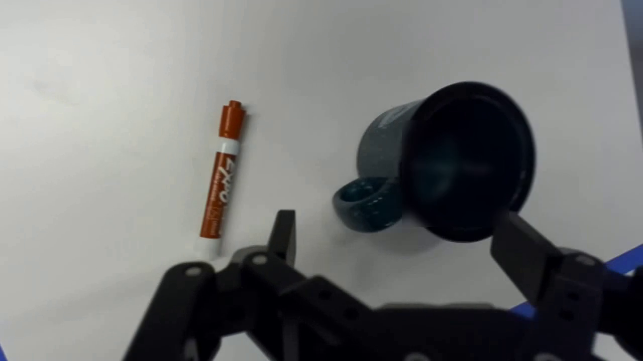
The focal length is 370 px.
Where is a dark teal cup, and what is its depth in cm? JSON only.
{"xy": [447, 148], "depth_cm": 30.0}
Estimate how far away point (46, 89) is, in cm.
25.2
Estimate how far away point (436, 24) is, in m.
0.32
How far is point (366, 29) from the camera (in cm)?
30.6
